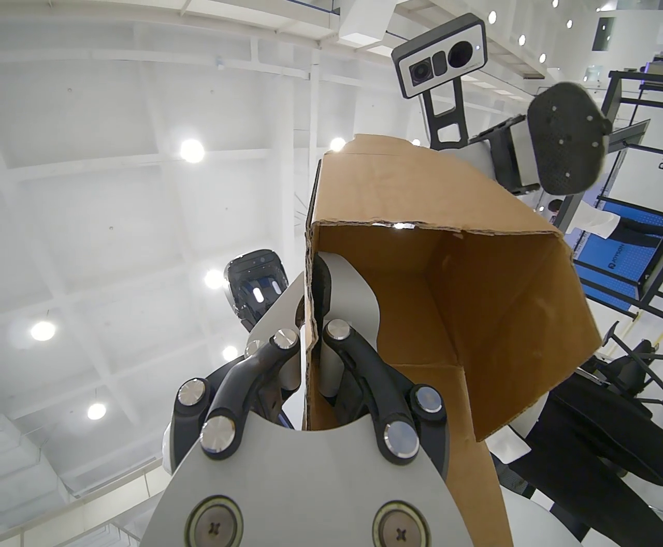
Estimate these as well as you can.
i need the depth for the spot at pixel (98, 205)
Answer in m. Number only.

2.97

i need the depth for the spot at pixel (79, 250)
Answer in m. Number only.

3.10

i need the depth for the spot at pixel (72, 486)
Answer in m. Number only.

4.31

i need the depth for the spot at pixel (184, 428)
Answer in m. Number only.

0.06

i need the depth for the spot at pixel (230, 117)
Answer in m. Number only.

2.78

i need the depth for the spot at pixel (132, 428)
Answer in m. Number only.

4.27

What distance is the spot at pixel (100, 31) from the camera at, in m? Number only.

2.26

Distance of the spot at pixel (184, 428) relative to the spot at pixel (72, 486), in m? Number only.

7.56

